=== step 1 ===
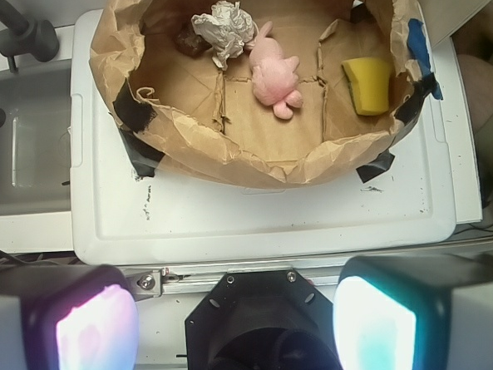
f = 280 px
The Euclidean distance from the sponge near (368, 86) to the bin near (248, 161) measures 176 millimetres.
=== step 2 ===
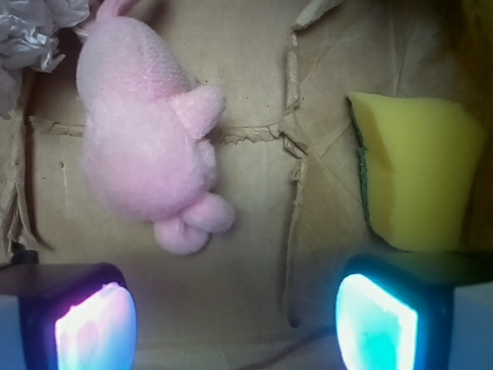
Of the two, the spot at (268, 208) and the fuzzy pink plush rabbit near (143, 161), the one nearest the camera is the fuzzy pink plush rabbit near (143, 161).
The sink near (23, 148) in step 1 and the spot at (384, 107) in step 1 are 423 millimetres apart.
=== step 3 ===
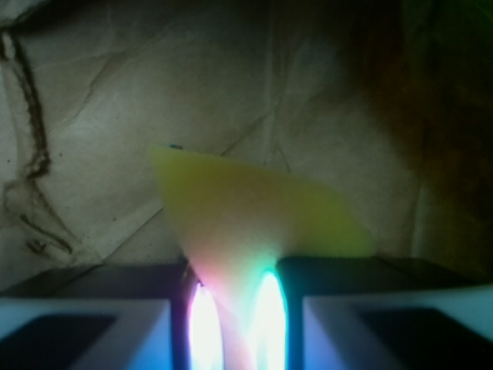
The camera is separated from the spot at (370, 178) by 70 millimetres.
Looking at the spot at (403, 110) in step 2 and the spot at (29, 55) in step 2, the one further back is the spot at (403, 110) in step 2.
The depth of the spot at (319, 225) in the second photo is 116 millimetres.
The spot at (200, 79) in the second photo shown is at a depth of 110 millimetres.
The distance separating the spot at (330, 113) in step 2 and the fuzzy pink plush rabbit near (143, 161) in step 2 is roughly 80 millimetres.
